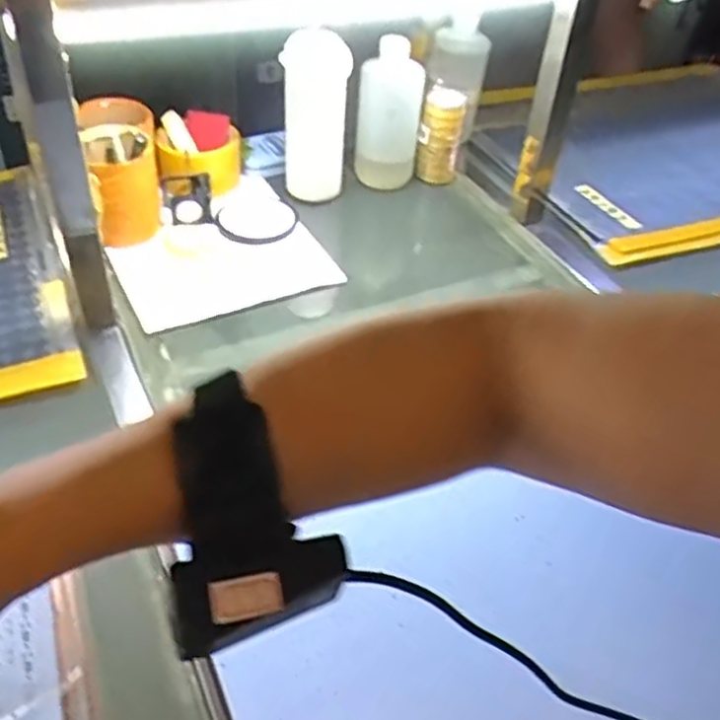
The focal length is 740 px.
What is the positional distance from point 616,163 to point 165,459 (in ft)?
2.922

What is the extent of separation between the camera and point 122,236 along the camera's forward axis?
0.772m

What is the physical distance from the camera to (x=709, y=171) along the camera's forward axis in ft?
3.270

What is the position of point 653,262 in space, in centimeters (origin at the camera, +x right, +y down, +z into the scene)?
(35.2, -11.6, 88.7)

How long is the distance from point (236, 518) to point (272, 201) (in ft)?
2.052

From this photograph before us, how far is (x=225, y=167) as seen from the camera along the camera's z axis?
2.814 ft

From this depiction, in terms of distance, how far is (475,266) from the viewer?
2.878 feet

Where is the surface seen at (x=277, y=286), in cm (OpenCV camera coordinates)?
(-8.7, -7.7, 78.0)

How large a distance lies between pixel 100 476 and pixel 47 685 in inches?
9.78

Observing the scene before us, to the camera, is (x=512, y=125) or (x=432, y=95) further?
(x=512, y=125)

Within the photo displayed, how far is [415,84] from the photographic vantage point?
2.756 ft

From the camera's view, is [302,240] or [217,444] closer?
[217,444]

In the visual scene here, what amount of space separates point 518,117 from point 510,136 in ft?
0.123

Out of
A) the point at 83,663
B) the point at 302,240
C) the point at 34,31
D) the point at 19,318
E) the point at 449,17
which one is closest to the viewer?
the point at 83,663

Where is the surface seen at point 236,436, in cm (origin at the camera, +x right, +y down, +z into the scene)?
(-4.8, 2.9, 28.5)

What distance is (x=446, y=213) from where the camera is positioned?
2.955ft

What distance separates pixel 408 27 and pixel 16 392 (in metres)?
0.653

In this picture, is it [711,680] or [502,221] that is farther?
[502,221]

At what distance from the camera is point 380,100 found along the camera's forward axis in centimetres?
85.2

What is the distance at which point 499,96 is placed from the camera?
1.025 metres

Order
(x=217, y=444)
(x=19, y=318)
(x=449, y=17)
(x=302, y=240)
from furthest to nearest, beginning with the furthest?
(x=449, y=17)
(x=302, y=240)
(x=19, y=318)
(x=217, y=444)

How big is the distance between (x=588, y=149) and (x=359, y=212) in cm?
32.7

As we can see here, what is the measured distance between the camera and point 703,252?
916 mm
